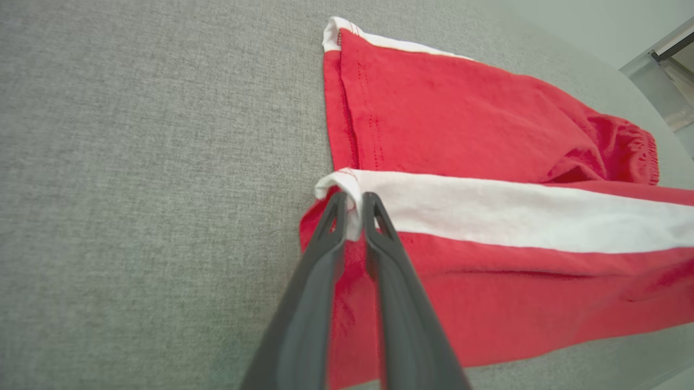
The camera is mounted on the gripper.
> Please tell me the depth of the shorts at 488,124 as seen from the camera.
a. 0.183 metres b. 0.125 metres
a
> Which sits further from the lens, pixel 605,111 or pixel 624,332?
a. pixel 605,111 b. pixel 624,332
a
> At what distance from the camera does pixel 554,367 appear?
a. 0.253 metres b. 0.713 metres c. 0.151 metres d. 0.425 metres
c
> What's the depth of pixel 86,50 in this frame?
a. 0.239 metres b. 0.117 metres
b
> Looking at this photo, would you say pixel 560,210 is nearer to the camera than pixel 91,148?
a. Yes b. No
b
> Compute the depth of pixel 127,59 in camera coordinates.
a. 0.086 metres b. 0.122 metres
b
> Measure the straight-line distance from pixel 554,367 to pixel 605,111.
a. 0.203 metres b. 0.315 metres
b
